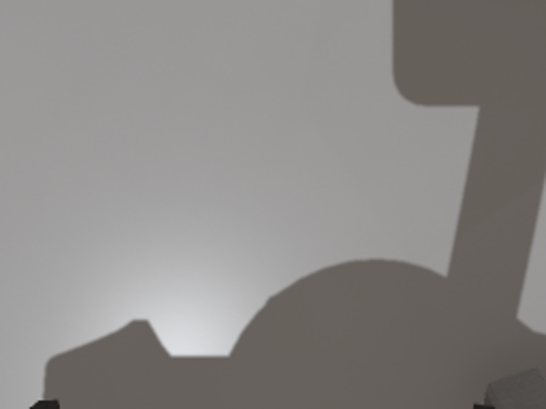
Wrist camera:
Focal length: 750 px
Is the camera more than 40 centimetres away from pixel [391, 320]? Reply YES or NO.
NO.
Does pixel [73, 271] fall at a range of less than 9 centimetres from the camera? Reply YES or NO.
NO.
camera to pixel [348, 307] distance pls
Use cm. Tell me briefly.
Somewhere near 15.6 centimetres.
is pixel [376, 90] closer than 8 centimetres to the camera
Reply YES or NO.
NO.
